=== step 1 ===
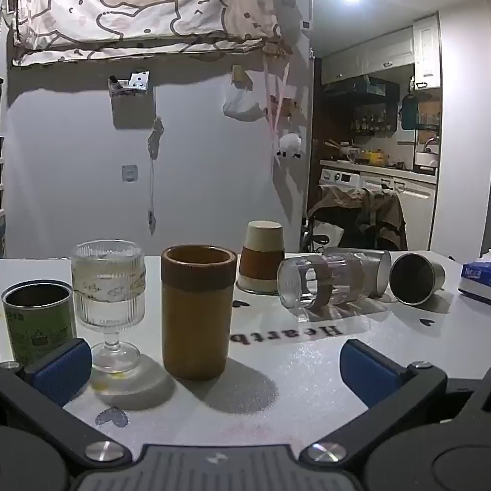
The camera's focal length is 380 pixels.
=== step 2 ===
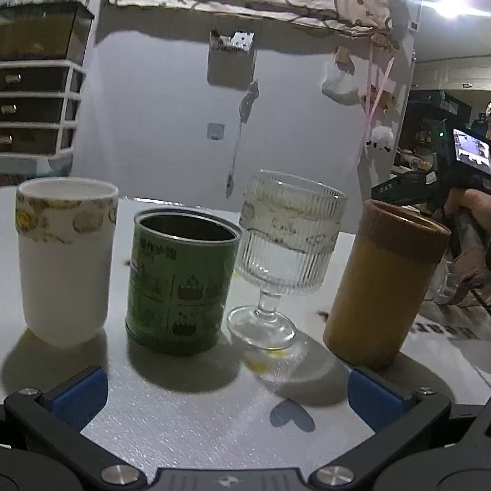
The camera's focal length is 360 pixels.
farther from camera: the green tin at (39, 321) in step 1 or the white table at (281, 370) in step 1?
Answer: white table
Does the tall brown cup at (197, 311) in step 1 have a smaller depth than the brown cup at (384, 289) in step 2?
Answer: Nope.
